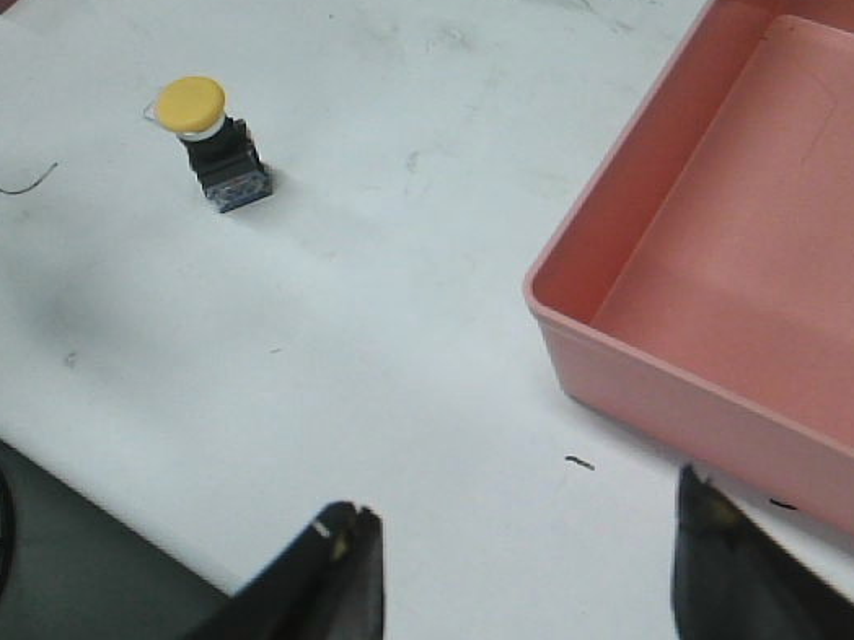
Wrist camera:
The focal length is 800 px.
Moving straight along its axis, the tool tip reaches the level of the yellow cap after 13.6 inches.
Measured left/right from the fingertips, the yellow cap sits 6.8 inches to the left.
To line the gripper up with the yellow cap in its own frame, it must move 1.4 inches up.
